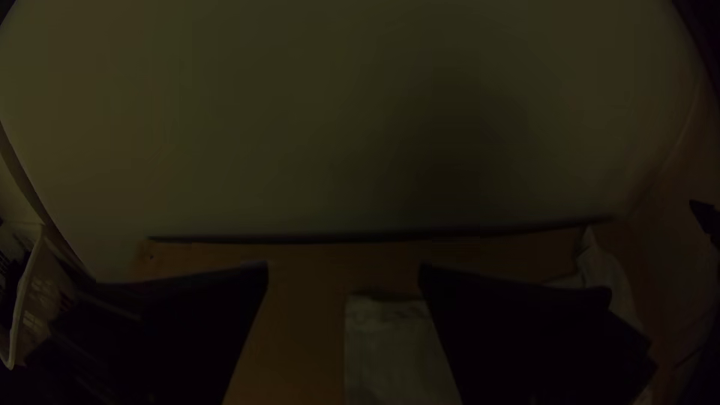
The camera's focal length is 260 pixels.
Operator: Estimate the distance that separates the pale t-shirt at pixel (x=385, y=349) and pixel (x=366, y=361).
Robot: About 2.6 centimetres.
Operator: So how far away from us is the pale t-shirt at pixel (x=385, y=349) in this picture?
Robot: About 25.6 centimetres.
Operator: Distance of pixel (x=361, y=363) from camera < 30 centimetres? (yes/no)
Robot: Yes.
